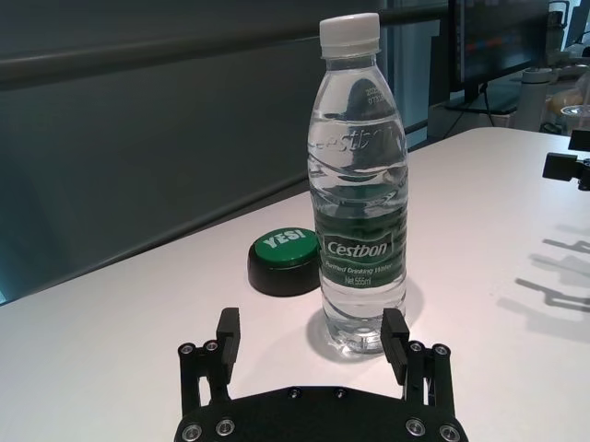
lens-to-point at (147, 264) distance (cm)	43.1
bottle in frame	Yes
